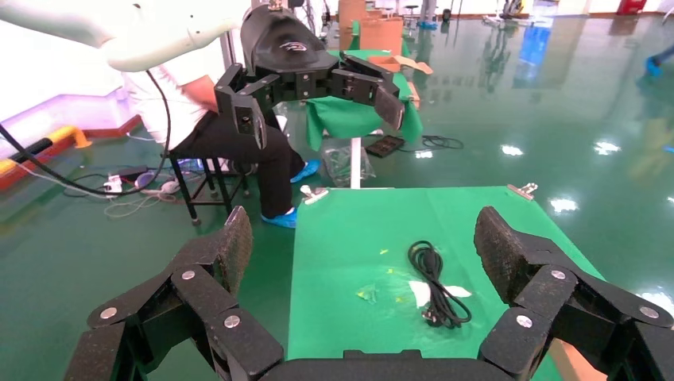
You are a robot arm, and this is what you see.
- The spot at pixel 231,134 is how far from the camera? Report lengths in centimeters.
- Looks like 105.3 centimeters.
